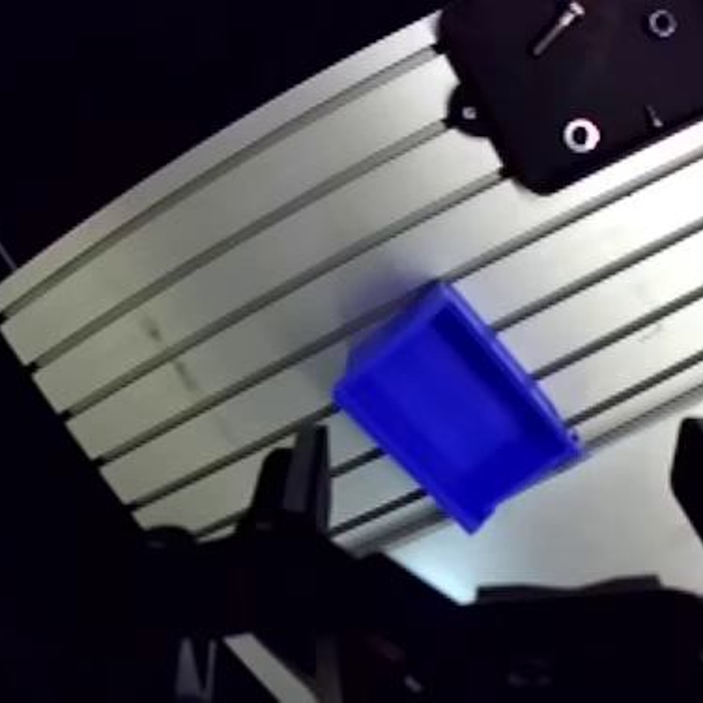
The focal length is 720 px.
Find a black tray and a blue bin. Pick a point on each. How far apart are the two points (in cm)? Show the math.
Black tray: at (672, 88), depth ~ 45.9 cm
Blue bin: at (455, 429), depth ~ 56.1 cm
Gap in the image plane ~ 29.1 cm
Depth gap = 56.1 - 45.9 = 10.2 cm
Straight-line distance = sqrt(gap in the image plane**2 + depth gap**2) = sqrt(29.1**2 + 10.2**2) = 30.8 cm
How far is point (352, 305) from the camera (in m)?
0.529
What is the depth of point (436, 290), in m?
0.488
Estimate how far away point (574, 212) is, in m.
0.502
